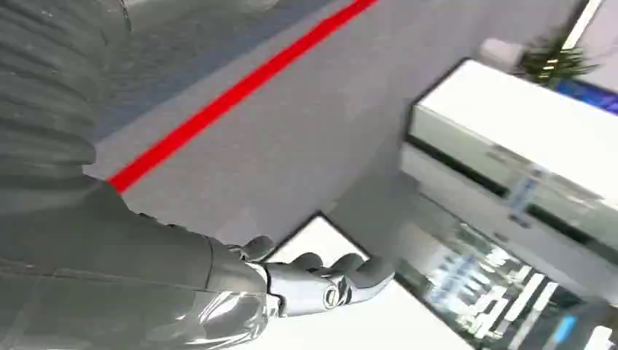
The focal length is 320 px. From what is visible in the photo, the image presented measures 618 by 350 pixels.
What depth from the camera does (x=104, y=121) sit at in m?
1.285

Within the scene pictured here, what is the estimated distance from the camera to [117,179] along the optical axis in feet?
4.804
